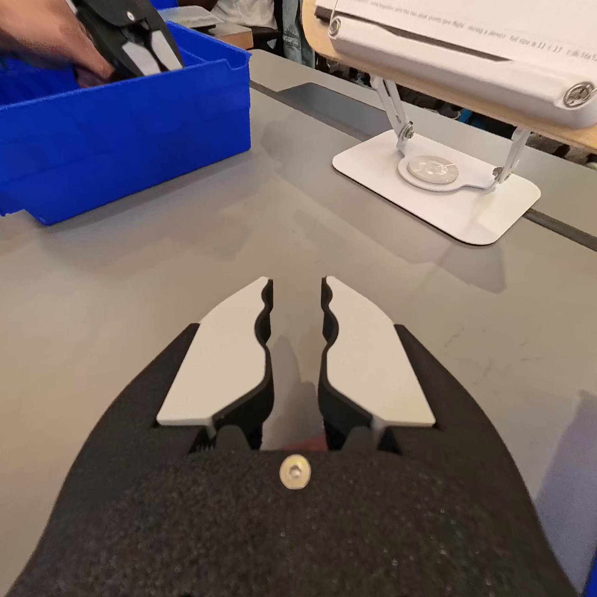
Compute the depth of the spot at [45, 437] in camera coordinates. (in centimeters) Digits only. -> 15.8
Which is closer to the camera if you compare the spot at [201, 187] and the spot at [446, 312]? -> spot at [446, 312]
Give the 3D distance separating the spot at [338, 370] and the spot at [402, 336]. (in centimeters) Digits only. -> 2.8
